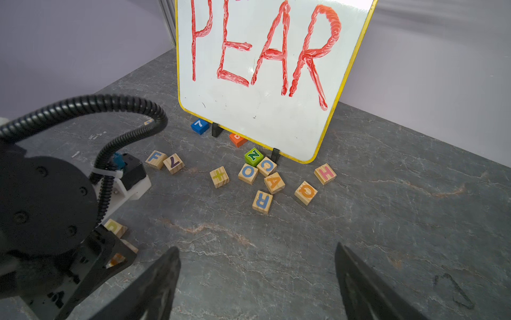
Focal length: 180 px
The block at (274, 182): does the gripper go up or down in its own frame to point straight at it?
Down.
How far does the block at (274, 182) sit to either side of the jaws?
3.3 centimeters right.
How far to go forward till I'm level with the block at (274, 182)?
22.3 centimeters.
